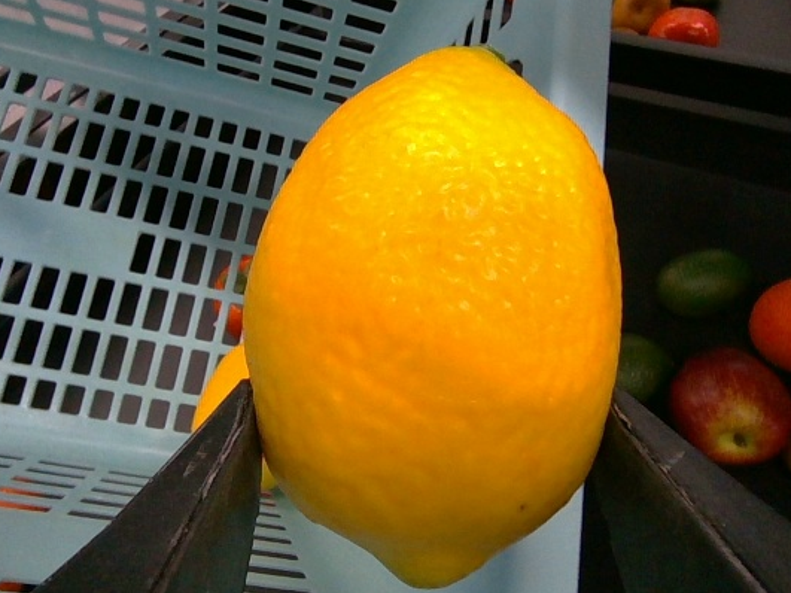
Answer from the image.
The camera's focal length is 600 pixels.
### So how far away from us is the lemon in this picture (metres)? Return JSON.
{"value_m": 0.071}

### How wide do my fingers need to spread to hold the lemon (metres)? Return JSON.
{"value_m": 0.056}

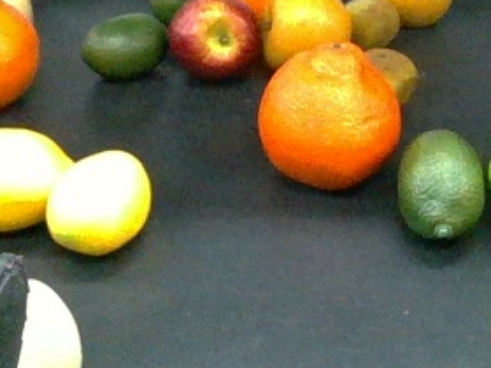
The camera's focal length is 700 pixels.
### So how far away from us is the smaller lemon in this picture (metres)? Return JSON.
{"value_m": 0.433}

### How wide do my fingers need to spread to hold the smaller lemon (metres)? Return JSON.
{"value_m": 0.067}

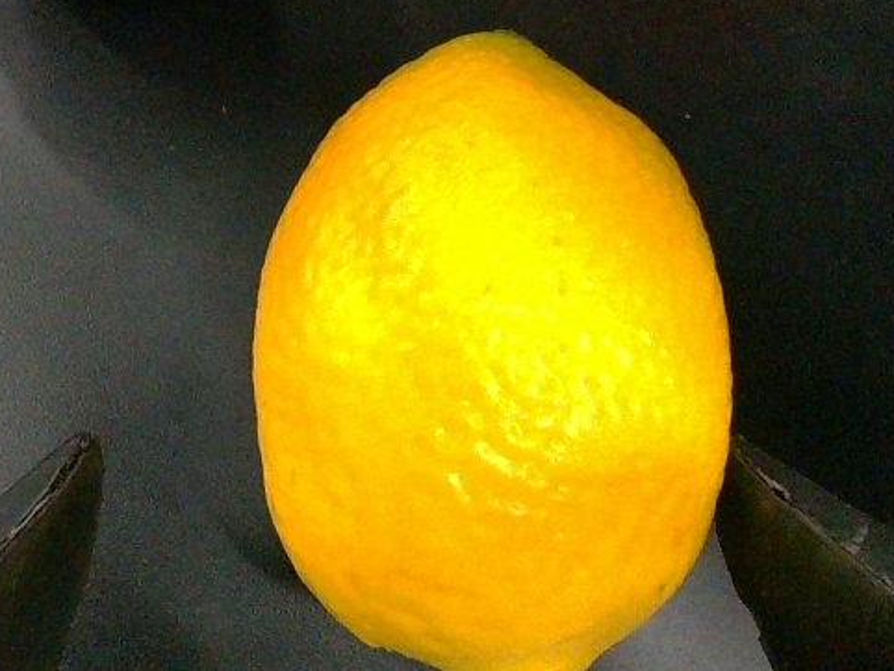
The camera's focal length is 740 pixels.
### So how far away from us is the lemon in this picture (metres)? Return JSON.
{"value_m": 0.078}

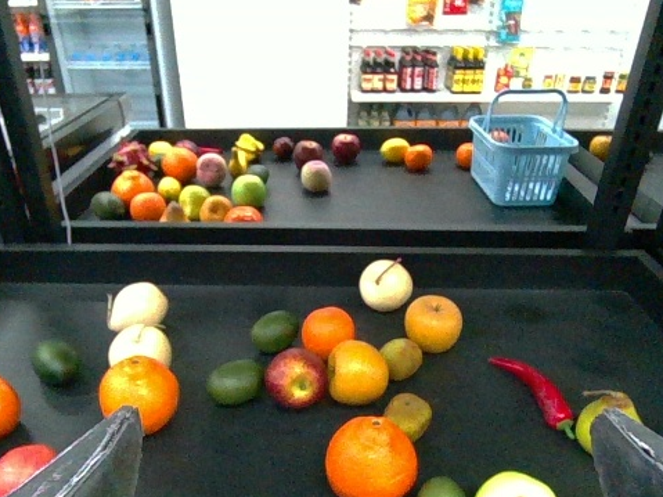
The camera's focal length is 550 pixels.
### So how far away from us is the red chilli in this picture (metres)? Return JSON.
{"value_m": 0.748}

